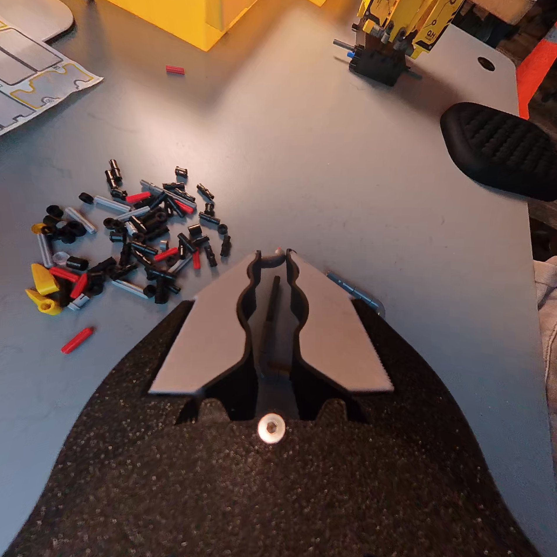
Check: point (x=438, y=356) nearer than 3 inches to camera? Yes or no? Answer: No.
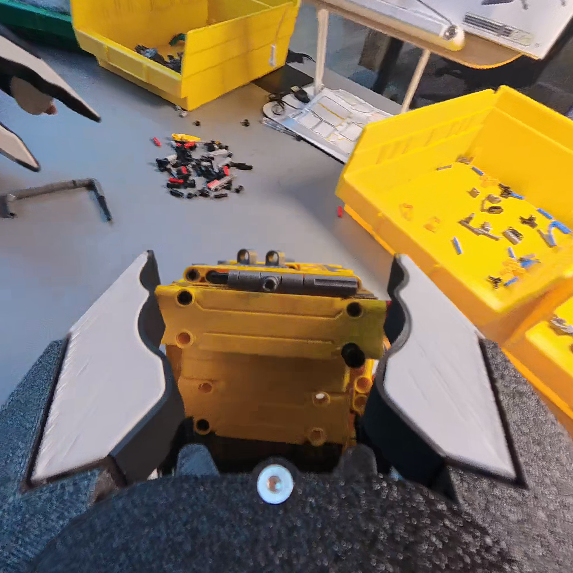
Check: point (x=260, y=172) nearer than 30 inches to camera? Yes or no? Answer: Yes.
